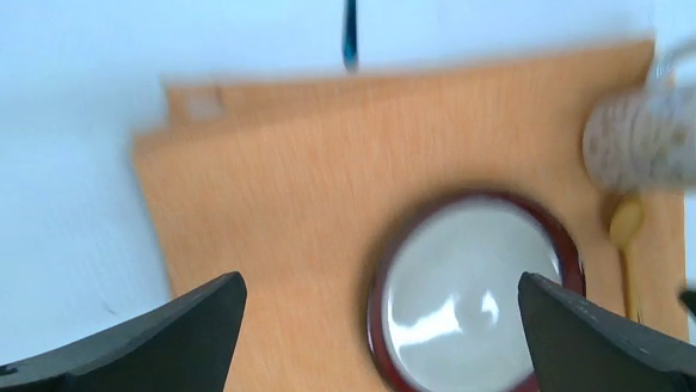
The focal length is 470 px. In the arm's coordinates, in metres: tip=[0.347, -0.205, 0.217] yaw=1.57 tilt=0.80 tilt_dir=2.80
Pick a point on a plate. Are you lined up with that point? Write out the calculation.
Plate: pixel (447, 337)
Where the gripper would land, going straight down: (290, 212)
Error right in the picture ≈ 0.124 m
Error up in the picture ≈ -0.109 m
Picture right, in the arm's axes = (cos(yaw), sin(yaw)) = (cos(1.57), sin(1.57)) = (0.001, 1.000)
Picture up, in the arm's axes = (-sin(yaw), cos(yaw)) = (-1.000, 0.001)
Move = error right * picture right + error up * picture up = 0.124 * (0.001, 1.000) + (-0.109) * (-1.000, 0.001) = (0.109, 0.124) m
Target = tip + move = (0.347, -0.205) + (0.109, 0.124) = (0.456, -0.081) m
Length of the move = sqrt(0.109^2 + 0.124^2) = 0.165 m
Lined up (within 0.02 m)? 0.165 >= 0.02, so no
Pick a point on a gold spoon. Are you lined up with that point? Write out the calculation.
Gold spoon: pixel (627, 218)
Where the gripper would land, going straight down: (290, 212)
Error right in the picture ≈ 0.306 m
Error up in the picture ≈ -0.016 m
Picture right, in the arm's axes = (cos(yaw), sin(yaw)) = (cos(1.57), sin(1.57)) = (0.001, 1.000)
Picture up, in the arm's axes = (-sin(yaw), cos(yaw)) = (-1.000, 0.001)
Move = error right * picture right + error up * picture up = 0.306 * (0.001, 1.000) + (-0.016) * (-1.000, 0.001) = (0.016, 0.306) m
Target = tip + move = (0.347, -0.205) + (0.016, 0.306) = (0.363, 0.101) m
Length of the move = sqrt(0.016^2 + 0.306^2) = 0.306 m
Lined up (within 0.02 m)? 0.306 >= 0.02, so no
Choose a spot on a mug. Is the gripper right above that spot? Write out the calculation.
Mug: pixel (661, 134)
Where the gripper would land, going straight down: (290, 212)
Error right in the picture ≈ 0.256 m
Error up in the picture ≈ 0.056 m
Picture right, in the arm's axes = (cos(yaw), sin(yaw)) = (cos(1.57), sin(1.57)) = (0.001, 1.000)
Picture up, in the arm's axes = (-sin(yaw), cos(yaw)) = (-1.000, 0.001)
Move = error right * picture right + error up * picture up = 0.256 * (0.001, 1.000) + 0.056 * (-1.000, 0.001) = (-0.056, 0.256) m
Target = tip + move = (0.347, -0.205) + (-0.056, 0.256) = (0.291, 0.051) m
Length of the move = sqrt((-0.056)^2 + 0.256^2) = 0.262 m
Lined up (within 0.02 m)? 0.262 >= 0.02, so no
